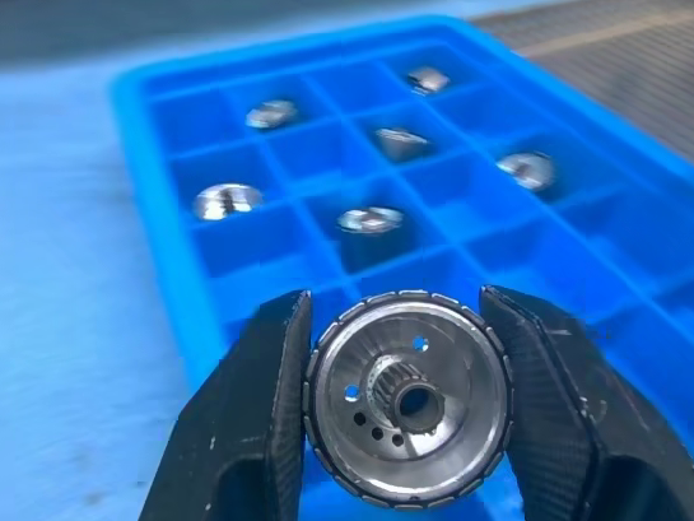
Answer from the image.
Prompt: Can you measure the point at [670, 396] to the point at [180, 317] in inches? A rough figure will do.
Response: 7 inches

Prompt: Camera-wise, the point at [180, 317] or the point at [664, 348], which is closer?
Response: the point at [180, 317]

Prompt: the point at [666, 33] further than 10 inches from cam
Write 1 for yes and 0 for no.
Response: 1

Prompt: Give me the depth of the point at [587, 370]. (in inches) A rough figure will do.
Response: 3 inches

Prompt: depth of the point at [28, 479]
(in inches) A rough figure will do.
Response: 7 inches

